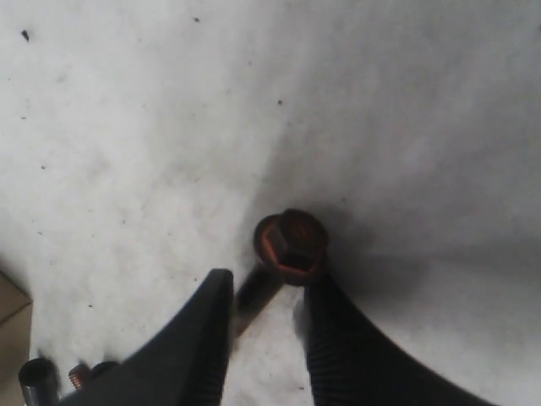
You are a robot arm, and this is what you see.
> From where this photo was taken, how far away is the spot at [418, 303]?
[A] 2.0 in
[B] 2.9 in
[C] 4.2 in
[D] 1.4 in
[C]
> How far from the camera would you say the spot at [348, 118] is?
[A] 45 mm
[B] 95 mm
[B]
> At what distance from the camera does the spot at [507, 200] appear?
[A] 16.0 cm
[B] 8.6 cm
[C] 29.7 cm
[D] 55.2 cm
[B]
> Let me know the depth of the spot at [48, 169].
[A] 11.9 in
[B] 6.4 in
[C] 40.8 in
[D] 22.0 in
[B]
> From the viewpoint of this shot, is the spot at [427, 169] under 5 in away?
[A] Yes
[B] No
[A]
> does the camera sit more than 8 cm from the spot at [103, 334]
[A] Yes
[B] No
[A]
